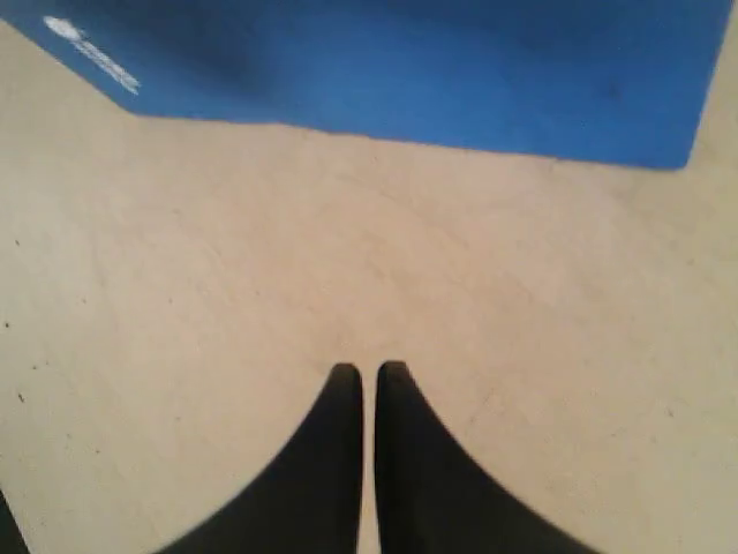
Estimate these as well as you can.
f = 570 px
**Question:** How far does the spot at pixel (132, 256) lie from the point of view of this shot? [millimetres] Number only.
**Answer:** 236

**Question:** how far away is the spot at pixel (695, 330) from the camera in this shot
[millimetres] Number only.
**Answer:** 147

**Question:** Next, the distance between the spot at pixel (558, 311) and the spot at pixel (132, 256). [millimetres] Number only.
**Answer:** 169

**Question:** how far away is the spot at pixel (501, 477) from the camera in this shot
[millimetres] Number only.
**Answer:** 174

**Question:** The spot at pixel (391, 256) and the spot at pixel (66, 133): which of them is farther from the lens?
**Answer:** spot at pixel (66, 133)

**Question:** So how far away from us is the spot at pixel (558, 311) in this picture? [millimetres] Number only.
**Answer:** 162

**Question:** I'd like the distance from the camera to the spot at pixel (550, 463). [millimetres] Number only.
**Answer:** 167

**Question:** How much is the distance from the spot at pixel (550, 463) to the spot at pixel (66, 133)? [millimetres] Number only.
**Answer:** 229

